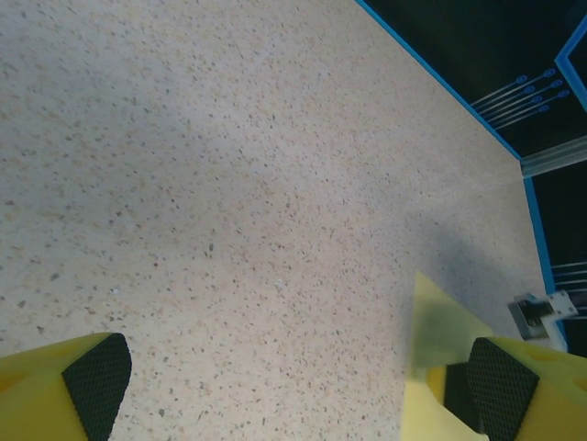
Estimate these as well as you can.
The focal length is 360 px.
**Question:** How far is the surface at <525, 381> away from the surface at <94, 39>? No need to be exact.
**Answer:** ~0.29 m

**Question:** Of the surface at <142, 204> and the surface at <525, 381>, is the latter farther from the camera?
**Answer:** no

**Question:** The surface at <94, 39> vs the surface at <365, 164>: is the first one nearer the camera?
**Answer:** yes

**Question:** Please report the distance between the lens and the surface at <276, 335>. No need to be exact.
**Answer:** ~0.27 m

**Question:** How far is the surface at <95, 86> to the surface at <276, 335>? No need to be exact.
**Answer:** ~0.21 m

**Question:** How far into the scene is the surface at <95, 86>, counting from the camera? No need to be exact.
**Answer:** ~0.23 m

